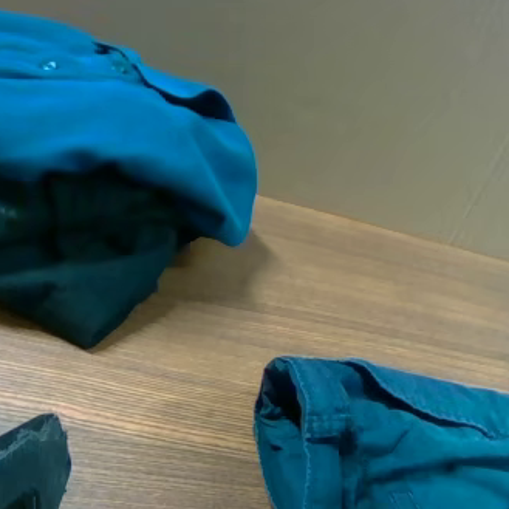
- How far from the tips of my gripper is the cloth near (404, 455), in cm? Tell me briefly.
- Looks like 22.0 centimetres.
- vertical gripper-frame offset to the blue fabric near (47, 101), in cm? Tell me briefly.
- Looks like 2.4 centimetres up.
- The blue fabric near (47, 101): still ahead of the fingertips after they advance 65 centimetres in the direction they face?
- no
